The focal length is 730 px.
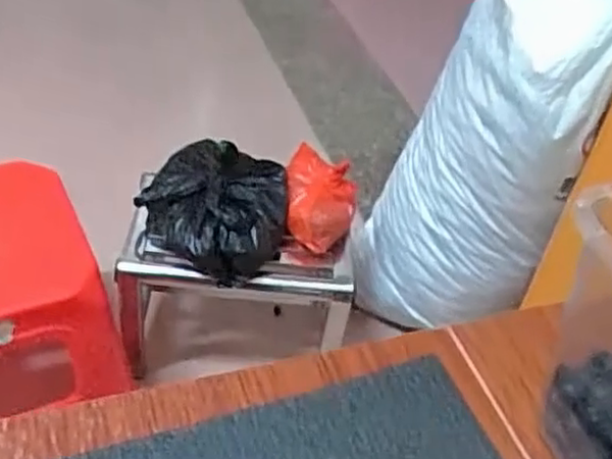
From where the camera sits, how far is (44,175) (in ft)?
2.942

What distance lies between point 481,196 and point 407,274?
211 millimetres

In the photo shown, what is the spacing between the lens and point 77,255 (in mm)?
792

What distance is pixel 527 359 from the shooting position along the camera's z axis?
16.70 inches

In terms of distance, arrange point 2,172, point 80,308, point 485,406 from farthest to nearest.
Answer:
point 2,172
point 80,308
point 485,406

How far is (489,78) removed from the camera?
76.2 cm

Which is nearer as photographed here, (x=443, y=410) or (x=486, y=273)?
(x=443, y=410)

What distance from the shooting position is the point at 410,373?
403 mm

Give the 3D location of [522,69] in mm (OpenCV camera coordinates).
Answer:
(214, -158, 716)

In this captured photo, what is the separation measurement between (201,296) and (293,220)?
284 mm

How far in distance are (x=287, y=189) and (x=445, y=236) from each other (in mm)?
215

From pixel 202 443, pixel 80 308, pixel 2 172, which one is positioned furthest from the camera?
pixel 2 172

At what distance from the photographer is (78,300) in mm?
785

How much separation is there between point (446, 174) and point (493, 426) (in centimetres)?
54.7

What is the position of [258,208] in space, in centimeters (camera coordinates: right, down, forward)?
(-6.0, -2.7, 92.9)

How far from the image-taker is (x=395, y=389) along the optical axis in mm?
393

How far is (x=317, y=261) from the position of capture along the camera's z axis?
952 mm

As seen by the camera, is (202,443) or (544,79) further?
(544,79)

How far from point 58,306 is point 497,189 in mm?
494

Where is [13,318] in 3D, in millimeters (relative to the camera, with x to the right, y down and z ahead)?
(-302, 92, 767)

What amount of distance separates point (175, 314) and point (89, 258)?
383 millimetres

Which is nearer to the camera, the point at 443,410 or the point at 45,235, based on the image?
the point at 443,410

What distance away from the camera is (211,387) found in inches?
15.50
